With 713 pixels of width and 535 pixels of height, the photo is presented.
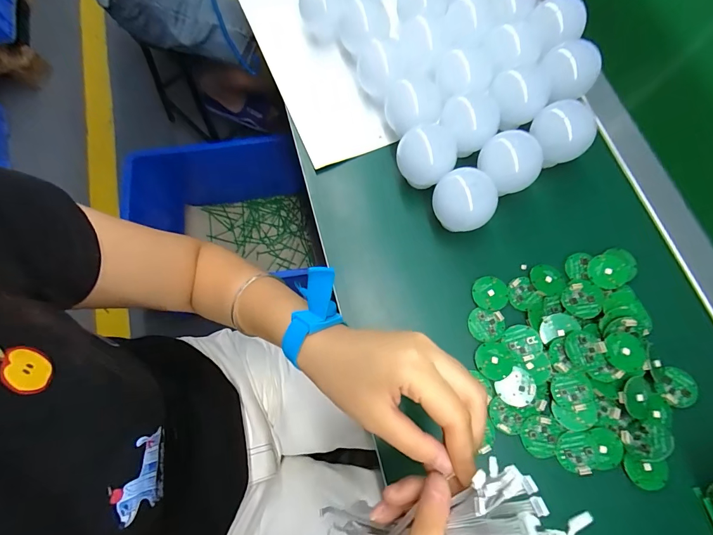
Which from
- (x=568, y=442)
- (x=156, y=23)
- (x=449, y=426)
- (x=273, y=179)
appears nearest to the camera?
(x=449, y=426)

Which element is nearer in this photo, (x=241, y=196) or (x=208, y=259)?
(x=208, y=259)

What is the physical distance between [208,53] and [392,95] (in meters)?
0.61

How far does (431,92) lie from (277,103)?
0.78 metres

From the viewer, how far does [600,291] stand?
345 mm

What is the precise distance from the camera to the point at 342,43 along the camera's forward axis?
1.430ft

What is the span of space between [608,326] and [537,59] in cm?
28.7

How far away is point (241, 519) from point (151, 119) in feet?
4.43

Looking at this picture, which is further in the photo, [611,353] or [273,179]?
[273,179]

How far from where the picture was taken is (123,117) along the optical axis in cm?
128.2

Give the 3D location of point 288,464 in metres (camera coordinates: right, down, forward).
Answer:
(-0.100, 0.288, 0.514)

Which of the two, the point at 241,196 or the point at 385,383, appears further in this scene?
the point at 241,196

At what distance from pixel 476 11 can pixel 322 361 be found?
0.43 m

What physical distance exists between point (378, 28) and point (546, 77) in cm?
19.0

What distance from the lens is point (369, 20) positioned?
395 mm

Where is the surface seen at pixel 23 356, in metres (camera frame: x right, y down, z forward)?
(-0.177, 0.047, 0.188)

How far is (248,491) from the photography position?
1.376 feet

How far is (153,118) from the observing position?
127.5cm

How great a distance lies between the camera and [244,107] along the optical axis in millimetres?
1054

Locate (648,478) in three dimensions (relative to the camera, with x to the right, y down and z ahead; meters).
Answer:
(0.245, 0.178, 0.296)

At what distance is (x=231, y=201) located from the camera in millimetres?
1147

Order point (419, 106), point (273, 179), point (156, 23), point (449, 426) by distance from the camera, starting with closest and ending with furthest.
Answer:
point (449, 426), point (419, 106), point (156, 23), point (273, 179)

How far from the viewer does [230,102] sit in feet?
3.40
